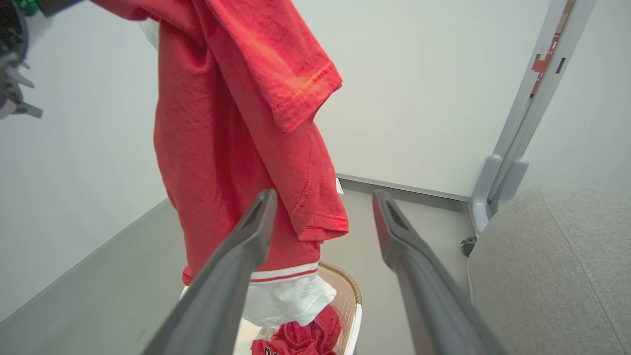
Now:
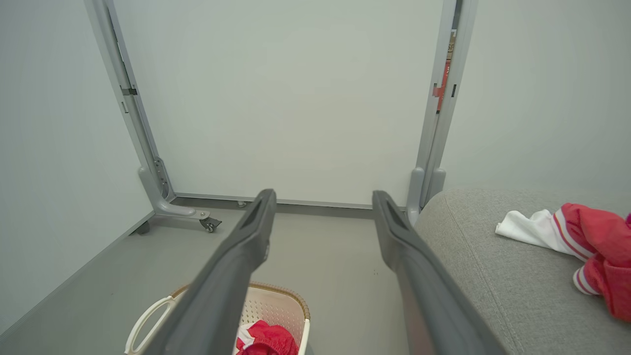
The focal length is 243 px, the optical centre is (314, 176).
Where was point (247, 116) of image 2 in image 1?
hidden
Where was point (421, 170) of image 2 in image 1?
[498, 158]
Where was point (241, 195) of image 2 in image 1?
hidden
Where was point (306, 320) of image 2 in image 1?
[358, 305]
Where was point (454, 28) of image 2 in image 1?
out of view
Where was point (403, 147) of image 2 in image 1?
[482, 129]
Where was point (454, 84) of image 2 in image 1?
[563, 57]
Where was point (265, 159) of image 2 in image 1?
[320, 129]
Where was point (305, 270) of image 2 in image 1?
[352, 249]
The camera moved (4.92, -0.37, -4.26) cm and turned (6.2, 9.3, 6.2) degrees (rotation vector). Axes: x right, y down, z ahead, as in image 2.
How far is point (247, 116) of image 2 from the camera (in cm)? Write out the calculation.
Same point in image 1: hidden, so can't triangulate
Depth by eye ≈ 81.2 cm
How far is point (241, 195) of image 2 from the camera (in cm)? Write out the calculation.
Same point in image 1: hidden, so can't triangulate
Depth by eye ≈ 96.4 cm
